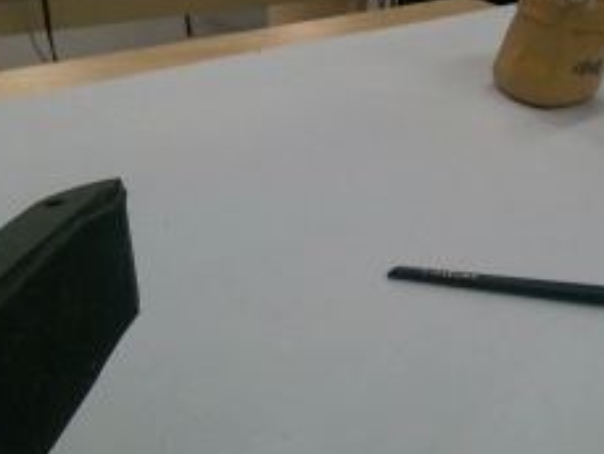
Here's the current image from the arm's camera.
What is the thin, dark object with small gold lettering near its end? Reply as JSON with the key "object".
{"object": "pen or pencil"}
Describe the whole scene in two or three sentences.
A pale, flat surface fills most of the view, with a dark gripper finger reaching in from the left. A slim, dark green pen or pencil lies on the right, and the lower part of a rounded tan object with dark markings shows in the top right corner. A strip of light wood runs along the far edge of the surface.
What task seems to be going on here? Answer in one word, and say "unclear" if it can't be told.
Unclear
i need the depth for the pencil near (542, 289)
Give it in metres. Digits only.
0.241
